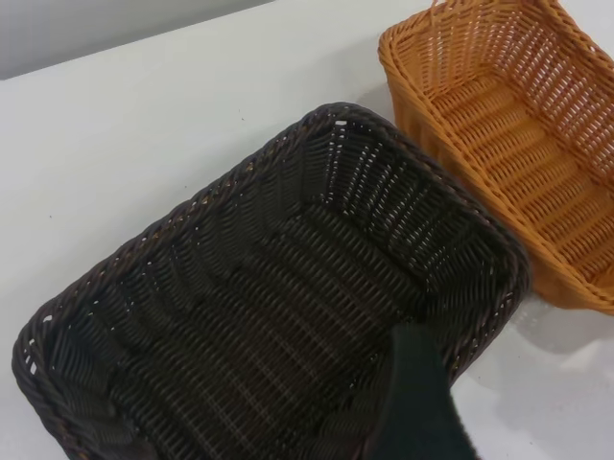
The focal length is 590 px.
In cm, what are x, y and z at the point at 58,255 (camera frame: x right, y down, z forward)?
(-21.1, 1.5, 49.0)

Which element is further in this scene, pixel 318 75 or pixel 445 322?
pixel 318 75

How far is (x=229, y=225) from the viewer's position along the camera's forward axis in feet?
1.441

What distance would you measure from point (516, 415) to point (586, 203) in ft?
0.748

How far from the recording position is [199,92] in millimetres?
592

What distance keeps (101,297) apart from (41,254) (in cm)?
14.4

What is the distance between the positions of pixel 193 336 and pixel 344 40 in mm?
379

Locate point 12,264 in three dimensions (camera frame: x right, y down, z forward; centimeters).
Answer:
(-24.3, 2.3, 48.0)

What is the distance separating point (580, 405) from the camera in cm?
48.6

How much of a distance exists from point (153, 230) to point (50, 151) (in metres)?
0.210

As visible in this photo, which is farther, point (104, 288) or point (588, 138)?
point (588, 138)

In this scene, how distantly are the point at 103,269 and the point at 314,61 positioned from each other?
0.360 m

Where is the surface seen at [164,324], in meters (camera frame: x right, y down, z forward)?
(-0.113, 0.067, 0.447)

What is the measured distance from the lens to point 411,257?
0.490 metres

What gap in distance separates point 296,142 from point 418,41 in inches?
7.84

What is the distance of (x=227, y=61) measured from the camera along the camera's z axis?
0.616 meters

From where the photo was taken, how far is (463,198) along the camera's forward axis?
1.412 feet

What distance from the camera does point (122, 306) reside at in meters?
0.397

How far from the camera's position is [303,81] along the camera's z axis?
61.8 centimetres

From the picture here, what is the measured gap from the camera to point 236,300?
469mm
